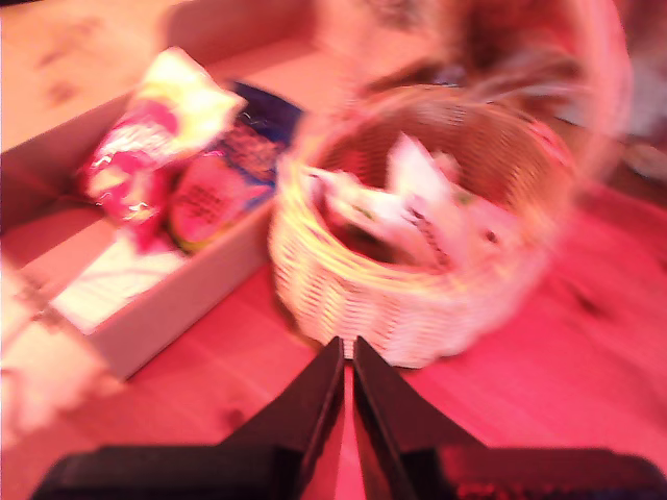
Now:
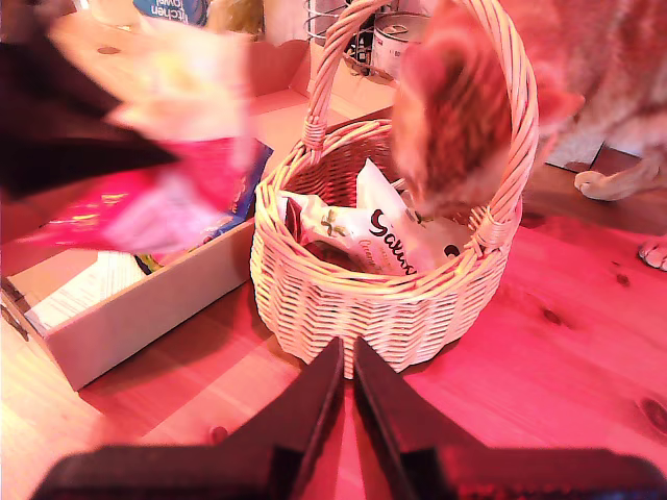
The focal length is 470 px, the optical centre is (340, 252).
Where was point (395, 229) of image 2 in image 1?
[432, 215]
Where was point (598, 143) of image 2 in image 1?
[657, 115]
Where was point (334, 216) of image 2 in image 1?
[365, 199]
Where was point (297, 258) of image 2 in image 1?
[322, 248]
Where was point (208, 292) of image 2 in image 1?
[230, 268]
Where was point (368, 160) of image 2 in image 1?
[406, 134]
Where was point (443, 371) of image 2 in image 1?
[474, 364]
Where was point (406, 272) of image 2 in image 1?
[441, 261]
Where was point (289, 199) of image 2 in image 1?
[316, 178]
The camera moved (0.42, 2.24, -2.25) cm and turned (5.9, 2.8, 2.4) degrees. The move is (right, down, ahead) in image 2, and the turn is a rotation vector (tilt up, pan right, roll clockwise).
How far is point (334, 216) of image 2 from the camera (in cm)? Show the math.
Match in image 1: (365, 199)
Lens distortion: small
Without the rotation = (365, 199) rotated by (-5.9, -2.8, -2.4) degrees = (341, 247)
Shift in y = 247 - 216 = 31 px
Pixels from centre = 247 - 252 = -5 px
Depth = (focal length × move down - pixels from centre × move ahead) / shift = (470 × 2.24 - (-5) × (-2.25)) / 31 = (1052.8 - 11.25) / 31 = 1041.55 / 31 = 33.6 cm
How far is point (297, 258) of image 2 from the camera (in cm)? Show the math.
Match in image 1: (322, 248)
Lens distortion: small
Without the rotation = (322, 248) rotated by (-5.9, -2.8, -2.4) degrees = (300, 298)
Shift in y = 298 - 258 = 40 px
Pixels from centre = 298 - 252 = 46 px
Depth = (focal length × move down - pixels from centre × move ahead) / shift = (470 × 2.24 - 46 × (-2.25)) / 40 = (1052.8 - (-103.5)) / 40 = 1156.3 / 40 = 28.9 cm
